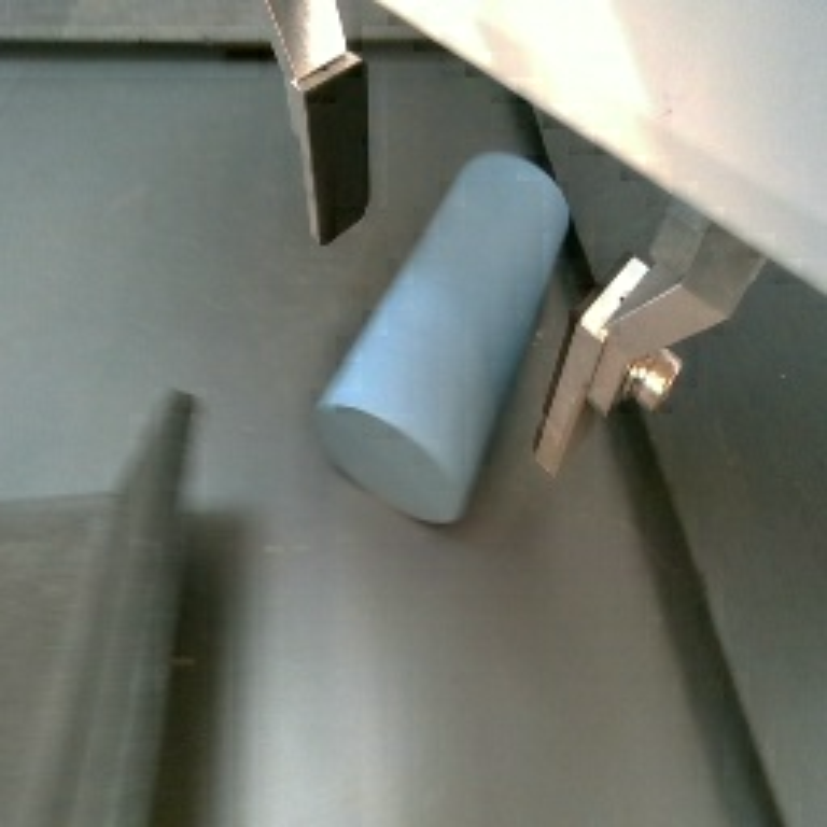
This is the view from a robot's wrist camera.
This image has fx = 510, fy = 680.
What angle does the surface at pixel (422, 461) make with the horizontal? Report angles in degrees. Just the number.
89

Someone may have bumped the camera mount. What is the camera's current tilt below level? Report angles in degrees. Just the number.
51

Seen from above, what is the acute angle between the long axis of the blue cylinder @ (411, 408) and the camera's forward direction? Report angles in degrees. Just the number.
24

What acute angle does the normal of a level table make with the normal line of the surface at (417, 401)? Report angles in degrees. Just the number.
6

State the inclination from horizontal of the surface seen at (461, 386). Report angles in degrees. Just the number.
29

